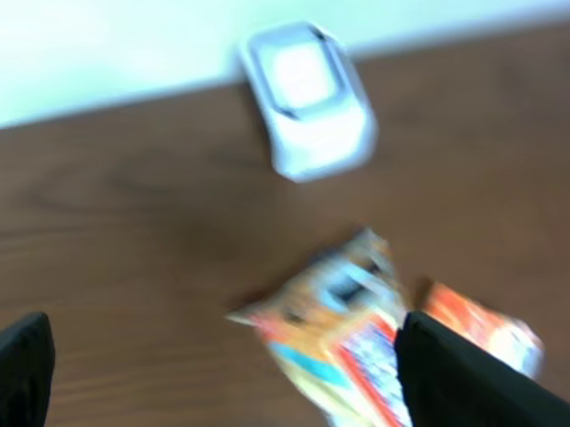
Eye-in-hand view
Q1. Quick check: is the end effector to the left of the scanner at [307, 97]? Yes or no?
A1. yes

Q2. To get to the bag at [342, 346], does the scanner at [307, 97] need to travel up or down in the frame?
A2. down

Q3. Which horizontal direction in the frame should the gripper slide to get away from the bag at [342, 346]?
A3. left

